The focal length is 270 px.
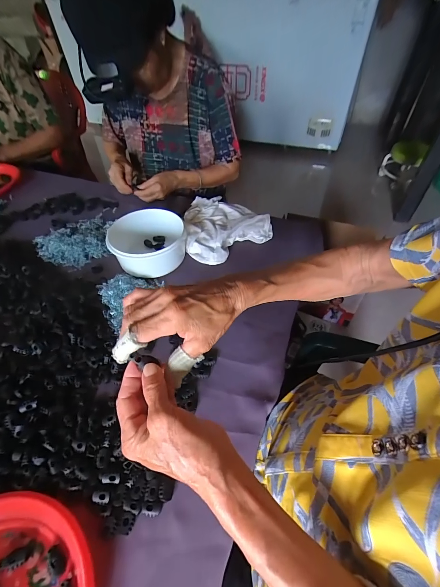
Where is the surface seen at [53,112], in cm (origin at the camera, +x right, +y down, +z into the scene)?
(-61.4, -66.9, 100.8)

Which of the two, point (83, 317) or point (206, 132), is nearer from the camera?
point (83, 317)

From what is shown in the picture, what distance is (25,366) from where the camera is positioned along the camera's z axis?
420 mm

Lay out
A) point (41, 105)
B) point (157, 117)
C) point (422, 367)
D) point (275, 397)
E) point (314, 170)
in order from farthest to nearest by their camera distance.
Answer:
point (314, 170) > point (41, 105) > point (157, 117) > point (275, 397) > point (422, 367)

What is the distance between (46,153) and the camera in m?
1.106

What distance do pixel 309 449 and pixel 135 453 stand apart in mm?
220

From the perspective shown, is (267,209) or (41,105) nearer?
(41,105)

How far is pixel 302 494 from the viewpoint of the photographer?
1.008 ft

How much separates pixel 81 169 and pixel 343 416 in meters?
1.423

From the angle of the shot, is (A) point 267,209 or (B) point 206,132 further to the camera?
(A) point 267,209

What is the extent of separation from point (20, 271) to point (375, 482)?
69.5 cm

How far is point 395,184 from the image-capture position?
70.67 inches

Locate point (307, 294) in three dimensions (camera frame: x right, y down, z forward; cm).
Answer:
(11.3, 0.1, 35.2)

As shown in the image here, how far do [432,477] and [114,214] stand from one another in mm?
794

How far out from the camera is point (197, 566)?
301 millimetres

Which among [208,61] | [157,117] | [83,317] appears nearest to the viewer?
[83,317]

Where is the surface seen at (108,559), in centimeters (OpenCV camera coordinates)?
(-12.4, 29.6, 30.5)

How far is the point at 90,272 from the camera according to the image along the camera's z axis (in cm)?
60.6

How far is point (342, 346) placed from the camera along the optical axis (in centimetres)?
49.1

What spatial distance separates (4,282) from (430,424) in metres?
0.713

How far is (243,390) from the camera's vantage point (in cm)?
42.4

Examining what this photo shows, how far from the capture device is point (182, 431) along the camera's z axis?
0.217m

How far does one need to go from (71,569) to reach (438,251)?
50.6 cm
